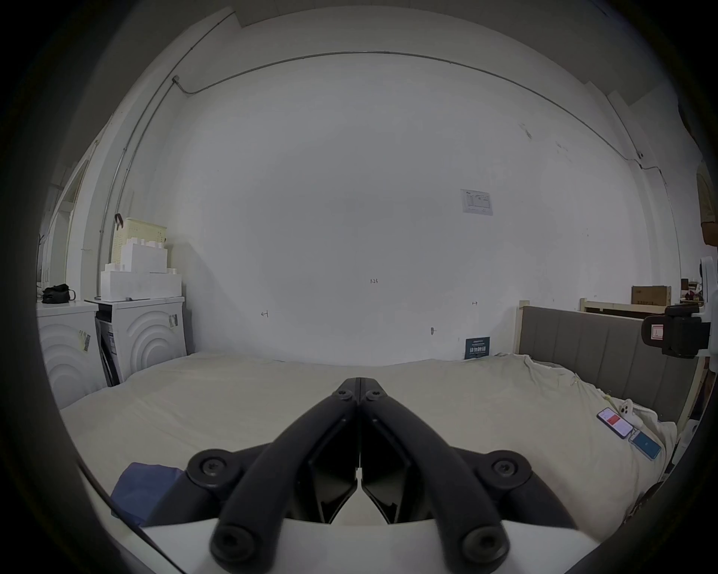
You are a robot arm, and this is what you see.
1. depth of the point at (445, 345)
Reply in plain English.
Approximately 115.4 cm.
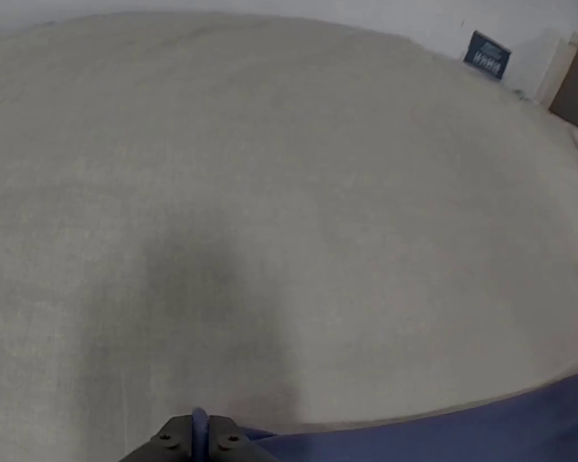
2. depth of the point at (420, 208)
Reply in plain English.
Approximately 22.9 cm.
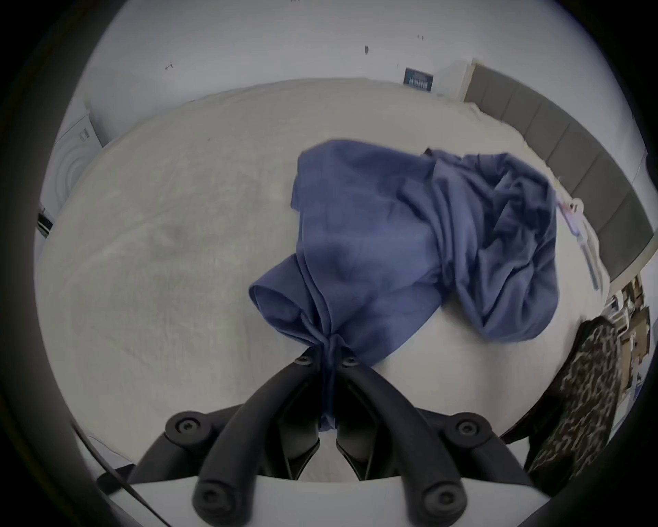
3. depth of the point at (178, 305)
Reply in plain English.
Approximately 12.5 cm.
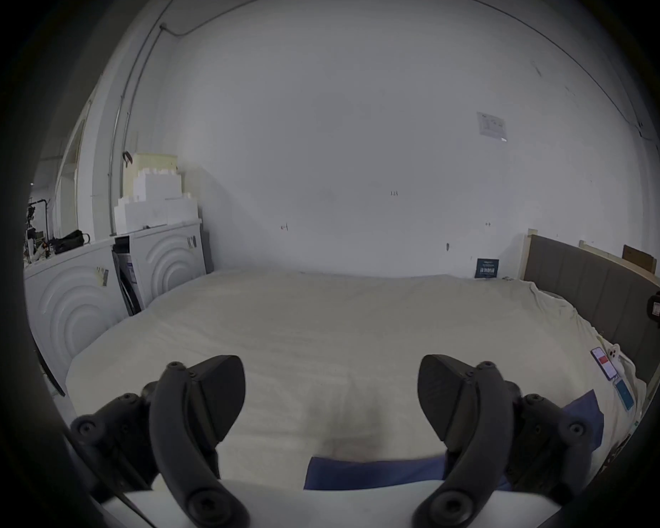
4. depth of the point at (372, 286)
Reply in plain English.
Approximately 95.5 cm.
